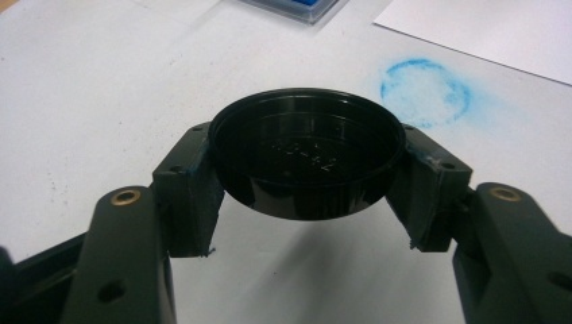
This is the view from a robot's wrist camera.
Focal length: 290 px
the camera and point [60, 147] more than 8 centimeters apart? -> yes
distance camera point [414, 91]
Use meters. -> 0.163 meters
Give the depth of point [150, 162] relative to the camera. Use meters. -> 0.169 meters
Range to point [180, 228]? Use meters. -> 0.072 meters
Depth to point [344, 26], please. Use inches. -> 7.8 inches
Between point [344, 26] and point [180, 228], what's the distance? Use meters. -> 0.179 meters
